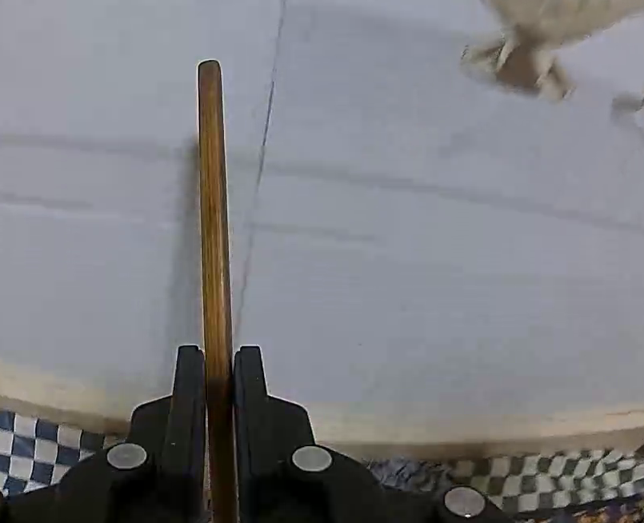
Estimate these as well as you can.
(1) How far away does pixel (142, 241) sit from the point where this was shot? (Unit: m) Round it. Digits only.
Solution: 0.20
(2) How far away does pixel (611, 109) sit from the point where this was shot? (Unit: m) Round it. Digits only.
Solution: 0.19
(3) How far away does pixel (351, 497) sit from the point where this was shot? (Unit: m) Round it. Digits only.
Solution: 0.07
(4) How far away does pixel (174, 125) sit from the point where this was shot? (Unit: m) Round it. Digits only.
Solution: 0.17
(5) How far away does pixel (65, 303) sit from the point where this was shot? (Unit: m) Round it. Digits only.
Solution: 0.22
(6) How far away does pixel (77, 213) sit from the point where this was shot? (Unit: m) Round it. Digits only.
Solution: 0.19
